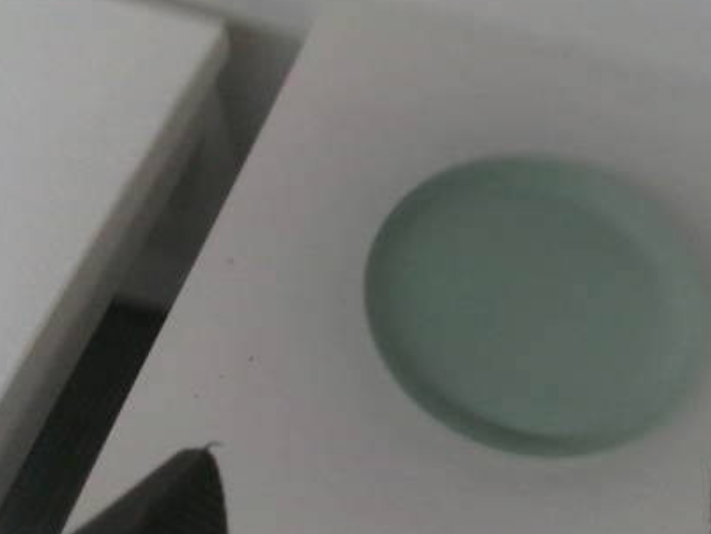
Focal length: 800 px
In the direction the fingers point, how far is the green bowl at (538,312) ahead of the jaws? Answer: The remaining forward travel before the fingers are even with the green bowl at (538,312) is 0.311 m.
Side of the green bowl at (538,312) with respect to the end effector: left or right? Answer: The green bowl at (538,312) is positioned to the gripper's right.
